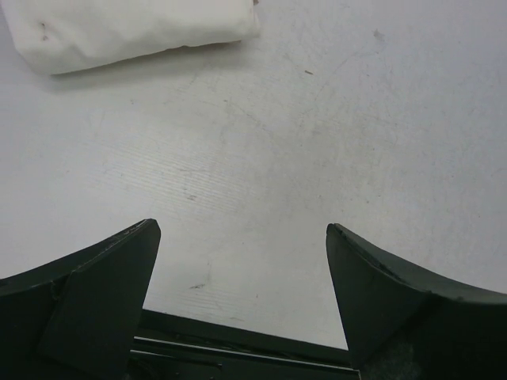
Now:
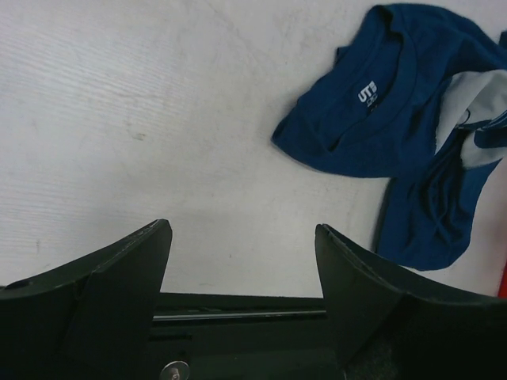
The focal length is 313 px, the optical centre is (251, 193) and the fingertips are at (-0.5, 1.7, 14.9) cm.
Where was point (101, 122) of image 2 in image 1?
[167, 187]
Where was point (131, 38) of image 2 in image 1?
[191, 134]
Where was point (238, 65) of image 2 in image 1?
[264, 148]
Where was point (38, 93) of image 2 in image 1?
[132, 169]
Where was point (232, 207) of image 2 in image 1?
[258, 253]
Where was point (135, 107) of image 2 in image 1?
[190, 177]
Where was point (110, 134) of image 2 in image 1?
[172, 196]
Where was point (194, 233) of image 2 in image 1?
[226, 274]
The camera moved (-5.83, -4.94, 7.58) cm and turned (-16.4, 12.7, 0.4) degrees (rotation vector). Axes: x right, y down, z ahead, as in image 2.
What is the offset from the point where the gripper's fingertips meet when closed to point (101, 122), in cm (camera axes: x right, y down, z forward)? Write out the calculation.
Same point in image 1: (167, 187)
Lens distortion: small
With the camera's turn undone = (167, 187) rotated by (16.4, -12.7, -0.4) degrees = (79, 90)
Parallax in y = 90 - 122 = -32 px
Pixels from centre = 90 - 193 = -103 px
Depth = (focal length * move down - pixels from centre * move ahead) / parallax = (313 * (-4.94) - (-103) * 7.58) / (-32) = (-1546.22 - (-780.74)) / (-32) = -765.48 / (-32) = 23.9 cm
Right of the camera ≈ -11.7 cm
Down from the camera ≈ -5.5 cm
Offset = (right, down, depth) - fingertips = (-11.7, -5.5, 23.9) - (-0.5, 1.7, 14.9) = (-11.2, -7.2, 9.0) cm
If I closed now, would that point be between the fingertips? no
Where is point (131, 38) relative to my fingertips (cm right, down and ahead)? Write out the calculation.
Same point in image 1: (191, 134)
Lens distortion: small
With the camera's turn undone = (191, 134) rotated by (16.4, -12.7, -0.4) degrees = (102, 24)
Parallax in x = 102 - 131 = -29 px
Pixels from centre = 102 - 251 = -149 px
Depth = (focal length * move right - pixels from centre * move ahead) / parallax = (313 * (-5.83) - (-149) * 7.58) / (-29) = (-1824.79 - (-1129.42)) / (-29) = -695.37 / (-29) = 24.0 cm
Right of the camera ≈ -9.4 cm
Down from the camera ≈ -12.1 cm
Offset = (right, down, depth) - fingertips = (-9.4, -12.1, 24.0) - (-0.5, 1.7, 14.9) = (-8.9, -13.8, 9.1) cm
If I closed now, would that point be between the fingertips? no
